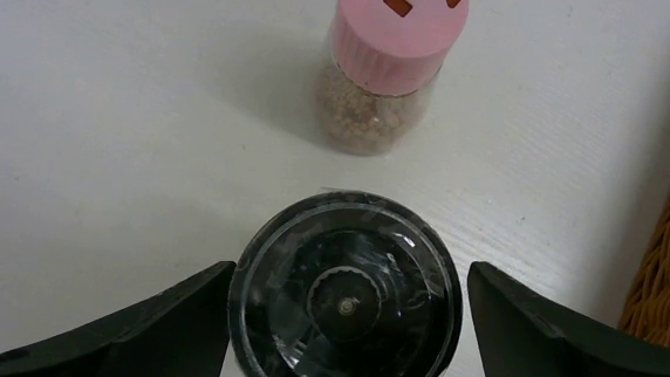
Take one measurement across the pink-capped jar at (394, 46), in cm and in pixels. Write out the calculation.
True span ~ 4.4 cm
Edges: (329, 32), (444, 58)
Apparent span = sqrt((444 - 329)**2 + (58 - 32)**2) = 118 px
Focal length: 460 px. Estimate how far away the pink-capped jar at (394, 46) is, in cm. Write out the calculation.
Distance from the camera = focal length * true span / apparent span = 460 * 4.4 / 118 = 17.2 cm
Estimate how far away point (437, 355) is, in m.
0.121
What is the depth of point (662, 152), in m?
0.286
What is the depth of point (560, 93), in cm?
28.1
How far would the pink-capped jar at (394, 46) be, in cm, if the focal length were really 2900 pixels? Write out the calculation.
Distance from the camera = focal length * true span / apparent span = 2900 * 4.4 / 118 = 108.1 cm
